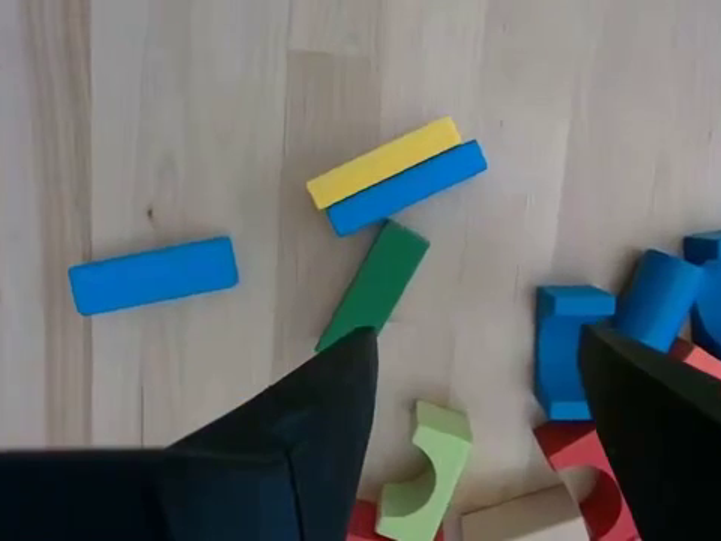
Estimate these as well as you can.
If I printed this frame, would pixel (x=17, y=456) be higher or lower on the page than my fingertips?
Lower.
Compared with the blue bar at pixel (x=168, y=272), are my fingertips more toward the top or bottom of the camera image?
Bottom.
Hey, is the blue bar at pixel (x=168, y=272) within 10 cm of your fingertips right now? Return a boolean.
False
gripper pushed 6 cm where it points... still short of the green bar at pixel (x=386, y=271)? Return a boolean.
True
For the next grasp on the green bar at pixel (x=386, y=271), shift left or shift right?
Left.
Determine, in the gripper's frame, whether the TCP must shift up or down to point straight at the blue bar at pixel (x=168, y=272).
Down.
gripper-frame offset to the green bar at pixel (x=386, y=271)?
3.0 cm to the left, 2.7 cm down, 12.3 cm forward.
